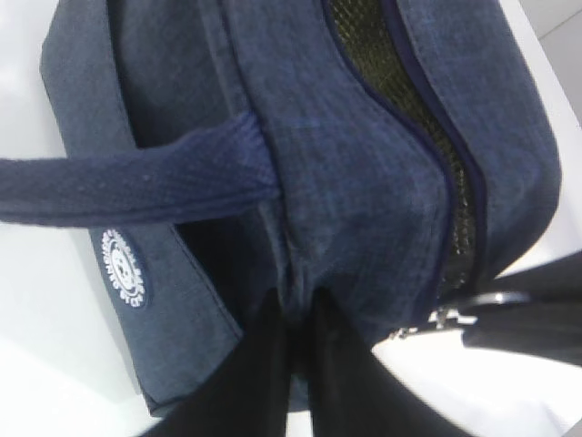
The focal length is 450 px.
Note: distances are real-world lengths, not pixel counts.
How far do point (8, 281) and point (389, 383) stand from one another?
253mm

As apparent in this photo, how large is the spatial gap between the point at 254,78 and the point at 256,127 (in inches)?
0.41

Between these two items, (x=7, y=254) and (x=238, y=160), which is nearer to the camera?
(x=238, y=160)

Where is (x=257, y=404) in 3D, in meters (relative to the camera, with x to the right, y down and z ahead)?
(-0.005, 0.031, 0.070)

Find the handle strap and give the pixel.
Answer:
(137, 187)

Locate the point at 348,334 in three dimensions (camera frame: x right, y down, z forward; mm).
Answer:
(12, 27, 91)

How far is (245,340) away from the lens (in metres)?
0.089

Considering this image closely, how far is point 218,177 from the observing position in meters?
0.092

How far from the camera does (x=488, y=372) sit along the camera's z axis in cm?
39.8

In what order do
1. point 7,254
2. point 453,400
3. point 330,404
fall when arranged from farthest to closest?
point 453,400, point 7,254, point 330,404

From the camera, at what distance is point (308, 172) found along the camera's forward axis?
0.092 metres

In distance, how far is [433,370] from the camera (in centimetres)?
37.3

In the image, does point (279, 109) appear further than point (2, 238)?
No

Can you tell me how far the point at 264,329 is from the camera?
0.305ft

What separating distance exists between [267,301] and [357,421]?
4.6 centimetres

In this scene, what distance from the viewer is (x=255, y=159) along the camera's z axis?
0.302ft

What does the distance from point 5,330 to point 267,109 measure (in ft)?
0.775

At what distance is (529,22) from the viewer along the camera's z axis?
24.12 inches
